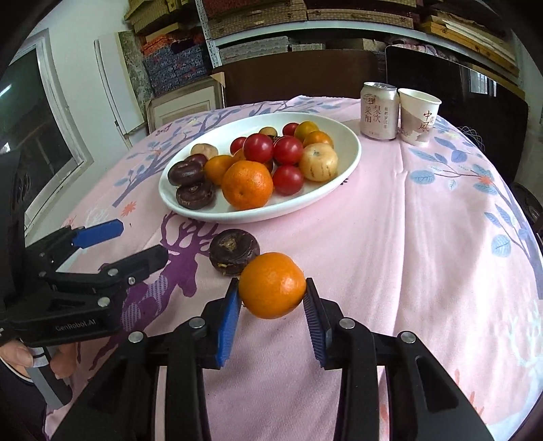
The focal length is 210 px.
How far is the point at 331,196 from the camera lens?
0.208 meters

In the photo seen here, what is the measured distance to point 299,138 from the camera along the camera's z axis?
0.256 metres

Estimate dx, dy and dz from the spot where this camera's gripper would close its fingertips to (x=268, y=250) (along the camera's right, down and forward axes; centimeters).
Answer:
(-0.5, -2.1, 5.0)

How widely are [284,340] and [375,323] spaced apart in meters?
0.064

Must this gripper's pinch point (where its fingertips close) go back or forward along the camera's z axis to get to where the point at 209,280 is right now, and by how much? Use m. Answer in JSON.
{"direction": "forward", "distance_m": 0.039}

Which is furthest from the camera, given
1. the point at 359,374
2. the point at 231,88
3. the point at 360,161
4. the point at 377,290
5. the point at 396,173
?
the point at 231,88

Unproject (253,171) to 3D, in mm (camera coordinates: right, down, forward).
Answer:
(-17, -52, 175)

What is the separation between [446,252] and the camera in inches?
5.37

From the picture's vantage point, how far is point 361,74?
73.1 centimetres

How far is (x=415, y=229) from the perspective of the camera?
162mm

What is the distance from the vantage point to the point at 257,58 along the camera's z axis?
32.34 inches

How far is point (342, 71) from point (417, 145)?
32.24 inches

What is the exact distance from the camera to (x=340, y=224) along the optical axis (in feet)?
0.603

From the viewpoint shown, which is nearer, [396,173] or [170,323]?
[170,323]

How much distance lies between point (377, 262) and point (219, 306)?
0.409 feet

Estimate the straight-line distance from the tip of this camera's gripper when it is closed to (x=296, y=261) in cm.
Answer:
4.4

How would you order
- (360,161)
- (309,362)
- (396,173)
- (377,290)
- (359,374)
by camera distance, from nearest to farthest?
(359,374) → (309,362) → (377,290) → (396,173) → (360,161)

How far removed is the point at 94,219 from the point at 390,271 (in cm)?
44.3

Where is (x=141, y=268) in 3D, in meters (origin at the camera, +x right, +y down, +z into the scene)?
(-0.084, 0.023, 0.114)

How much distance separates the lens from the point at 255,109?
440mm

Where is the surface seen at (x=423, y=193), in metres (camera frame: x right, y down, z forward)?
(0.168, -0.042, 0.188)

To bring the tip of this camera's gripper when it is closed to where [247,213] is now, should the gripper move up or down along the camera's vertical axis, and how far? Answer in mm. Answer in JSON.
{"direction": "up", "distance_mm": 50}

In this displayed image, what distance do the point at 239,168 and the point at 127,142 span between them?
147.1 centimetres

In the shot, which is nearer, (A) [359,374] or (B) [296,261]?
(A) [359,374]

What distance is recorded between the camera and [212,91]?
95.6 cm

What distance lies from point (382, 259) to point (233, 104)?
3.923ft

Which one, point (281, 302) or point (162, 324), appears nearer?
point (281, 302)
